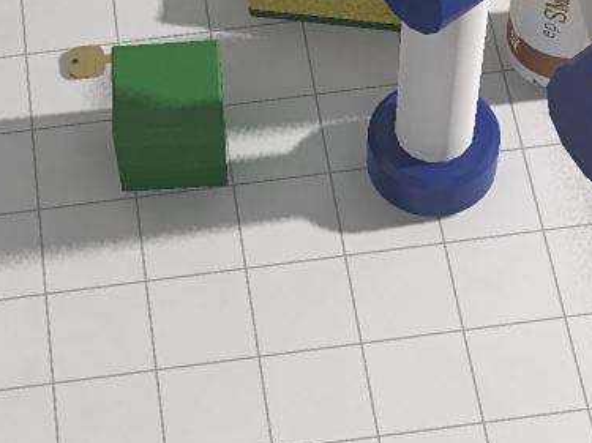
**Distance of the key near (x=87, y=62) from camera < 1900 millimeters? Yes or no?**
Yes.

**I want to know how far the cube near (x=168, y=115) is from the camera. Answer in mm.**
Roughly 986 millimeters from the viewpoint.

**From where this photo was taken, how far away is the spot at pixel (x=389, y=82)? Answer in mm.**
That's 1068 millimeters.

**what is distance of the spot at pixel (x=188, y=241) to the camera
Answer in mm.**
I'd estimate 1014 millimeters.

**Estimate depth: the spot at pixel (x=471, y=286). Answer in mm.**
Looks like 997 millimeters.

